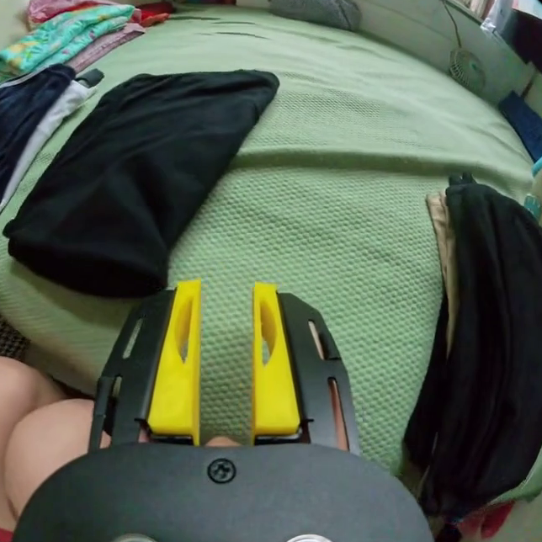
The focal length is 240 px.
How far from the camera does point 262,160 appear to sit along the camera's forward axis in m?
0.248

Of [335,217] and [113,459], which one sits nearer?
[113,459]

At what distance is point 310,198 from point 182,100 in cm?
24.7

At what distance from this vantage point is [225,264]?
8.07 inches

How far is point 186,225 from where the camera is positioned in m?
0.214

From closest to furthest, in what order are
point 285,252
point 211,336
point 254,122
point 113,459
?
point 113,459 < point 211,336 < point 285,252 < point 254,122

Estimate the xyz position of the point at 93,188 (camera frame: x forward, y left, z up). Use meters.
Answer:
(0.203, 0.189, 0.096)

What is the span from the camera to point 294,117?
0.301m

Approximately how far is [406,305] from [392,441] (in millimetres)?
121

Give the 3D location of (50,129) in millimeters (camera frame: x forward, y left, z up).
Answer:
(232, 339, 245)

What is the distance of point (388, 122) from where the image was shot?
1.070ft

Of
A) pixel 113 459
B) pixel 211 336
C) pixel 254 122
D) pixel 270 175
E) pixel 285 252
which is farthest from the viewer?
pixel 254 122

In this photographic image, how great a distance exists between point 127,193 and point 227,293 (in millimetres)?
147

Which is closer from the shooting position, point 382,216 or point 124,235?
point 124,235

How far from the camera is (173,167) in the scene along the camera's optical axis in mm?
226

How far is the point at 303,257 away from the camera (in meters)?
0.215

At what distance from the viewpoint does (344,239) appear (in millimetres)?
226

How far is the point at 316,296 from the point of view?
0.654 feet

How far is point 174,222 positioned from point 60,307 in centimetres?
14.6

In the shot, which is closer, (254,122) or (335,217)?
(335,217)

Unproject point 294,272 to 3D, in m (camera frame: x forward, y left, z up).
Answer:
(0.208, -0.020, -0.001)

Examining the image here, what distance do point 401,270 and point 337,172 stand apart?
12.8cm

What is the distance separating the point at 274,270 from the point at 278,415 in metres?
0.152
